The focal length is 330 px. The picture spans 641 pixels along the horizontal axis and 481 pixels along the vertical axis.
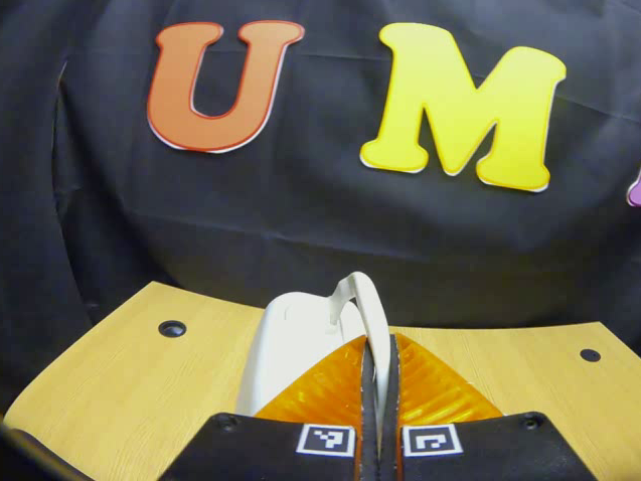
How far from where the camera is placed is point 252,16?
456 millimetres

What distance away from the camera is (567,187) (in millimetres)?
457

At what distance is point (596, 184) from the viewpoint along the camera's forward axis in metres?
0.441

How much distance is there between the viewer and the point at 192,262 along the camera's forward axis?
0.644 meters

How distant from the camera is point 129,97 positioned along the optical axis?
53.2 cm

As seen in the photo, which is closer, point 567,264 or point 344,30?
point 344,30

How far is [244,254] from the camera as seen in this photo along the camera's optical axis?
0.615 metres

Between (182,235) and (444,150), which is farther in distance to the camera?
(182,235)

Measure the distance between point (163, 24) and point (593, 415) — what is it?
1159 millimetres

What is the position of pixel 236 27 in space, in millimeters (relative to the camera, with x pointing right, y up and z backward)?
(-184, 436, -467)

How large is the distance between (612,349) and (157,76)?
1159 mm

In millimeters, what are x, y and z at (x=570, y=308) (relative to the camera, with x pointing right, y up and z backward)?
(547, -198, -555)

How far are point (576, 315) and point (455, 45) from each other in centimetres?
71.4

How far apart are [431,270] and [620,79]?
1.990 ft

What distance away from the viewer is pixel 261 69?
490 millimetres

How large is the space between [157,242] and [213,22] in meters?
0.518

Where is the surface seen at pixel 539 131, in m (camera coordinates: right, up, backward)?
(0.376, 0.212, -0.434)

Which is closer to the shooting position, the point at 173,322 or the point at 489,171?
the point at 489,171

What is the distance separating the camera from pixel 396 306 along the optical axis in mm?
610

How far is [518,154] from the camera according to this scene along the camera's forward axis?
1.501 feet

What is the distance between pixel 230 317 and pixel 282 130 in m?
0.407
